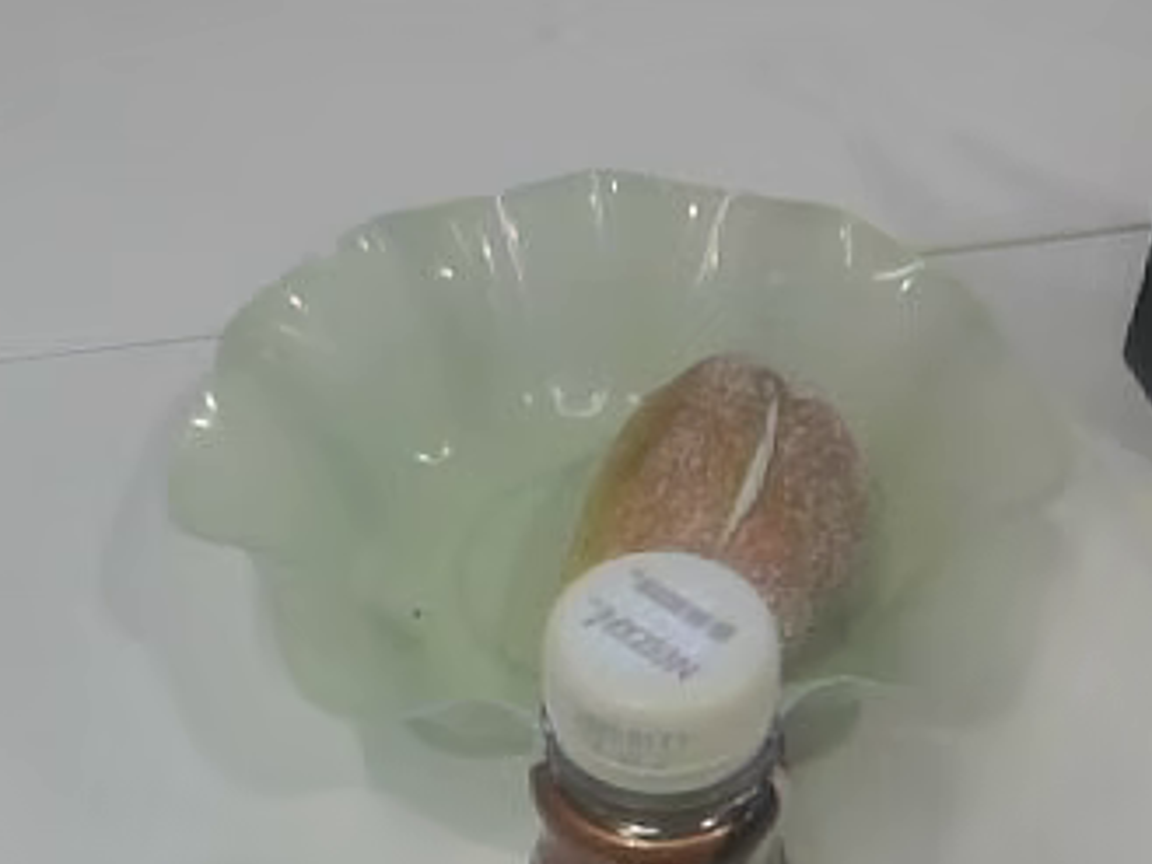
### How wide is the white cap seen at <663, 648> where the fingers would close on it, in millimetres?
31 mm

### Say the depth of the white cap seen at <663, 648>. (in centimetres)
22.7 cm

